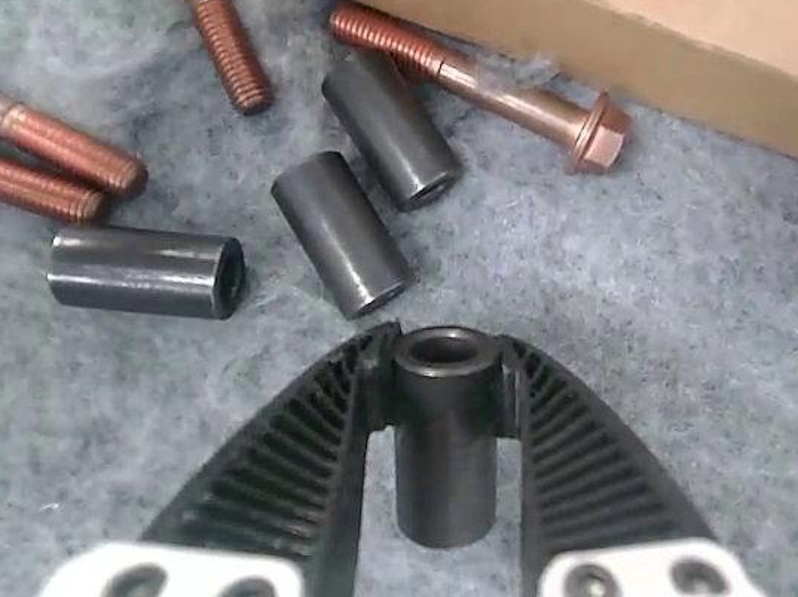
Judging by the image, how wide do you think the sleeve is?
0.018 metres
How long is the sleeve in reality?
0.039 metres
